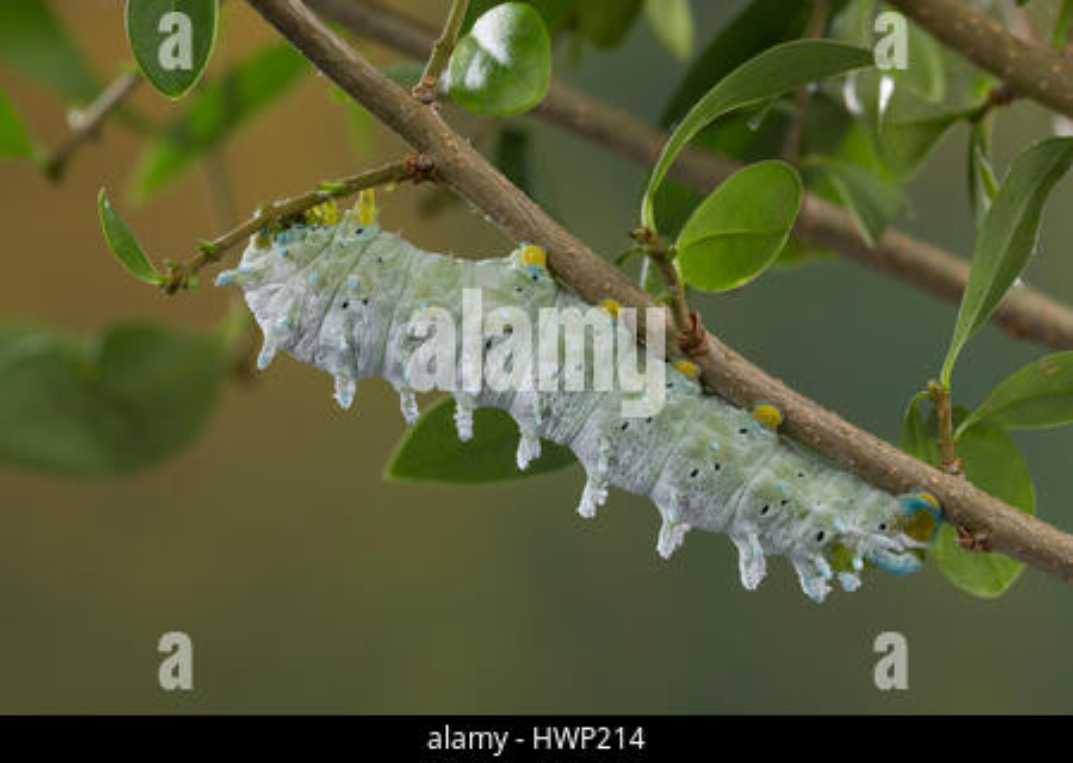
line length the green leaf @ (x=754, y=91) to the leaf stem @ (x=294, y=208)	5.4 cm
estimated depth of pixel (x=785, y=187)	22.6 cm
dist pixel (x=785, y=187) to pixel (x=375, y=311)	5.1 cm
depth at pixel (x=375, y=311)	23.7 cm
